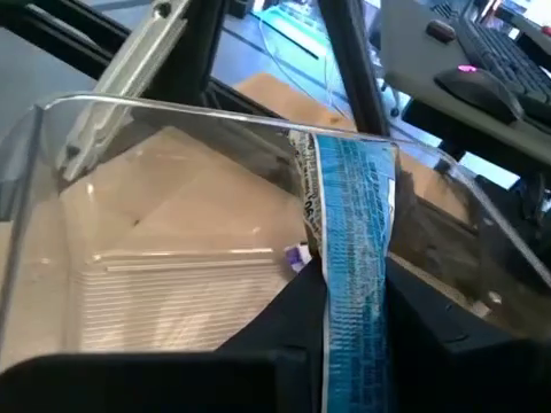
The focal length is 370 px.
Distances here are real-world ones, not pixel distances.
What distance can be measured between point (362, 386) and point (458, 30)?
2.760ft

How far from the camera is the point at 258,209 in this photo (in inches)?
11.57

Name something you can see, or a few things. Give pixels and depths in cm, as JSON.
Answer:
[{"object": "blue granola bar", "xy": [355, 218], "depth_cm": 8.8}]

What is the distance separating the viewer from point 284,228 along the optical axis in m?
0.287

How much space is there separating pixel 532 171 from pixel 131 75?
46.7 centimetres

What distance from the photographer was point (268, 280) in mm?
248

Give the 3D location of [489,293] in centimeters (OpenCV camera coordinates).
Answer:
(17.9, 7.3, 29.5)

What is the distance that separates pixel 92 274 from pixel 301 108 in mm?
312

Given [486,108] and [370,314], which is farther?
[486,108]

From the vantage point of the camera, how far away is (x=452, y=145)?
487mm

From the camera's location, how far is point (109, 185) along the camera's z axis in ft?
0.860

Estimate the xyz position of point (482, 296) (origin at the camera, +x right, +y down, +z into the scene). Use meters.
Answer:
(0.172, 0.075, 0.293)

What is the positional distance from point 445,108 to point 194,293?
399 millimetres

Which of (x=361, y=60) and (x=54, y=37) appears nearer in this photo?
(x=361, y=60)

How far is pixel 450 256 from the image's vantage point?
315 millimetres

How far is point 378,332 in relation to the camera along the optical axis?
7.8 cm

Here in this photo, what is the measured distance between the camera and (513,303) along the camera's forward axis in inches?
11.37

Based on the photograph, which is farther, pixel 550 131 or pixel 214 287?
pixel 550 131
